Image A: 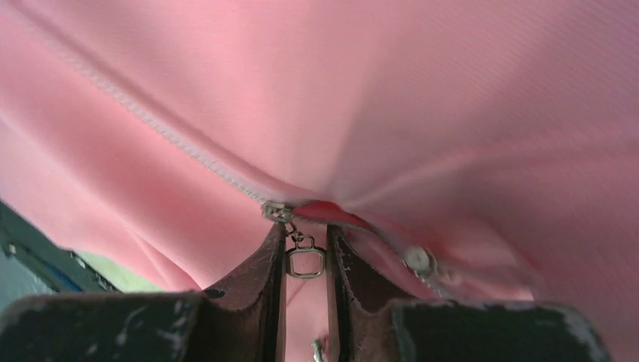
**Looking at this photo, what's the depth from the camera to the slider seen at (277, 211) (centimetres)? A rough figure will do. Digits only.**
15

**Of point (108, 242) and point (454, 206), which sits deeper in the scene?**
point (108, 242)

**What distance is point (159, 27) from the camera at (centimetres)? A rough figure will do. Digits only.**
14

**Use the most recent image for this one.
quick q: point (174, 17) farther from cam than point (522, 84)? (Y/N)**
Y

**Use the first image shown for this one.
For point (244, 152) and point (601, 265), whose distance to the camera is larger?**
point (244, 152)

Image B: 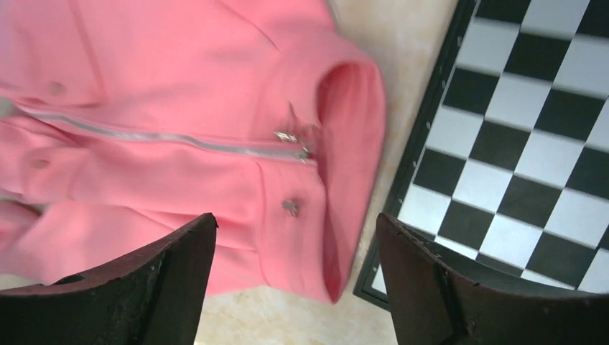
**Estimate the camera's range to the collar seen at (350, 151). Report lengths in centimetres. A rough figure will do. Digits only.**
30

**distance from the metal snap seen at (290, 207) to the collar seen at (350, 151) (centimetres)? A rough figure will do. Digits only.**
8

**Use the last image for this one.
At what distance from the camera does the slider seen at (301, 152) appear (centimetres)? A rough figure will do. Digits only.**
31

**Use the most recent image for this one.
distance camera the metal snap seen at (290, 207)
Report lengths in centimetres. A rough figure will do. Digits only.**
32

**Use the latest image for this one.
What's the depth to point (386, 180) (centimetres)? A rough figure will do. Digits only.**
30

